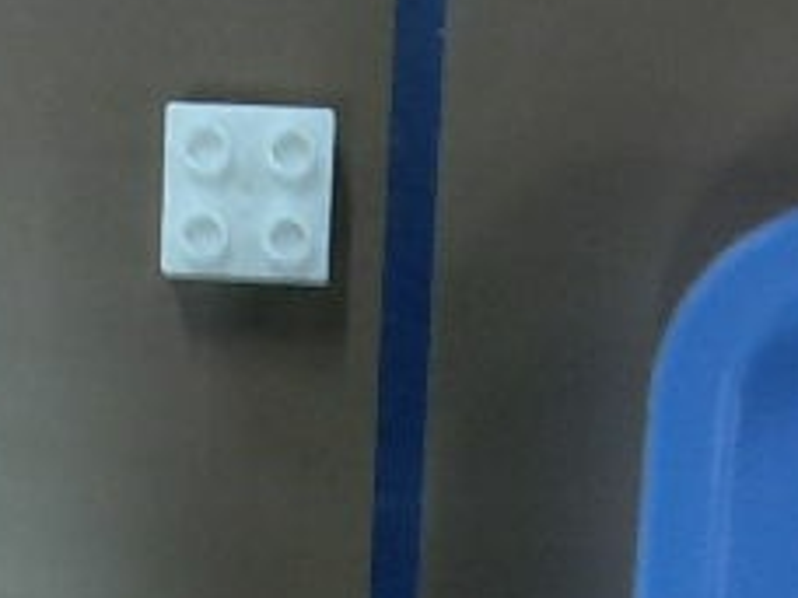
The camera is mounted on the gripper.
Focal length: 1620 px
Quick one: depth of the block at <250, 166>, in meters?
0.313 meters
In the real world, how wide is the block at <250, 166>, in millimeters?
32 millimeters
